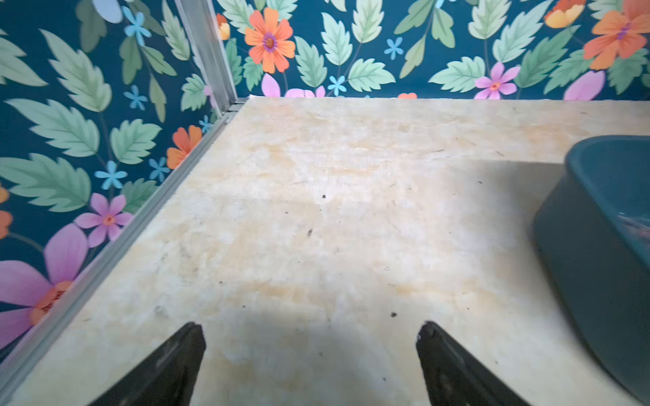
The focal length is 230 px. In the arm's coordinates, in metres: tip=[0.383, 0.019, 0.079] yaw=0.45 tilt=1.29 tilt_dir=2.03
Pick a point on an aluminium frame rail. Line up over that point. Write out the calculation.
Aluminium frame rail: pixel (208, 52)
Where the gripper would land: (322, 375)
Offset right in the picture: about -0.175 m
Offset up in the picture: about 0.406 m
Picture right, in the arm's axes = (cos(yaw), sin(yaw)) = (cos(0.45), sin(0.45)) = (0.900, 0.435)
Picture up, in the arm's axes = (-sin(yaw), cos(yaw)) = (-0.435, 0.900)
Move = offset right * picture right + offset up * picture up = -0.175 * (0.900, 0.435) + 0.406 * (-0.435, 0.900) = (-0.334, 0.289) m
Target = tip + move = (0.383, 0.019) + (-0.334, 0.289) = (0.049, 0.308) m
Length of the move = sqrt((-0.334)^2 + 0.289^2) = 0.442 m
Lined up before moving (within 0.02 m)? 0.442 >= 0.02, so no
